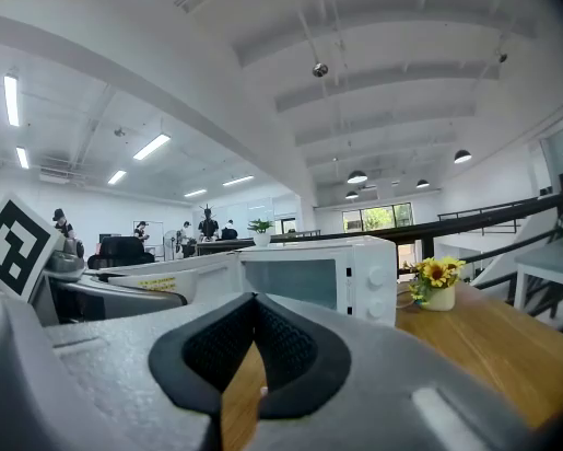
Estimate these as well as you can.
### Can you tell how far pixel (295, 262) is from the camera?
0.69m

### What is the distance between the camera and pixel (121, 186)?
3.74m

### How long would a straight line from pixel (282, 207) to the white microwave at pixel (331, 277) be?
5.00m

